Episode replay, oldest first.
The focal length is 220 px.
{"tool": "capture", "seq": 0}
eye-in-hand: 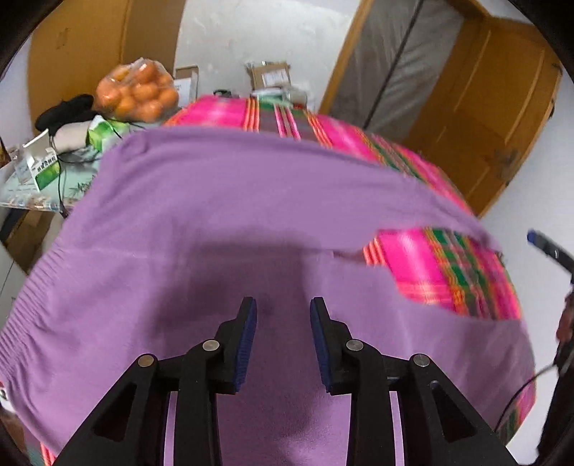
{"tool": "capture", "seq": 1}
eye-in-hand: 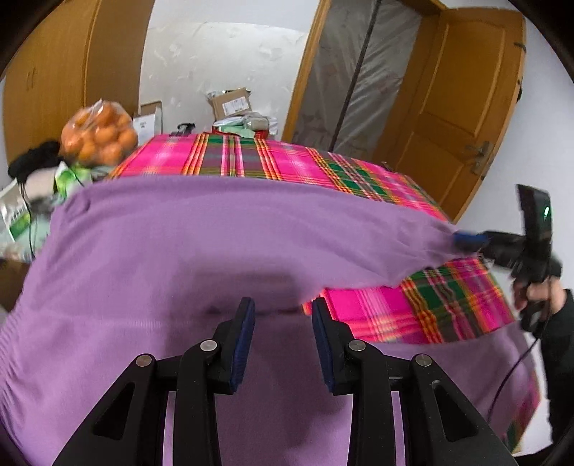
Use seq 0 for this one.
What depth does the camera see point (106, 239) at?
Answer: 14.0cm.
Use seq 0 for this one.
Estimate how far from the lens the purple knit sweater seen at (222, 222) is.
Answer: 18.5cm.
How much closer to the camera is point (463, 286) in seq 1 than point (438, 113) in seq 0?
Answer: 81.7cm.
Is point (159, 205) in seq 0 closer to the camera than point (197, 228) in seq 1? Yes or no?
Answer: Yes.
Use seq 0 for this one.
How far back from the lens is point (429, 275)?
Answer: 23.0cm.
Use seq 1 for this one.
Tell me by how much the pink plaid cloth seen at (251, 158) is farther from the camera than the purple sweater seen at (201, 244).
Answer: 20.3cm.
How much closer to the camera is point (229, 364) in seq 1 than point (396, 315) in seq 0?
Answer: 9.2cm.
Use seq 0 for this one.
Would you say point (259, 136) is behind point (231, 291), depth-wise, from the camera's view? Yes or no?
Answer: Yes.
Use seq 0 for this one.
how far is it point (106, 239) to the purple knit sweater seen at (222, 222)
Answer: 10.6cm.
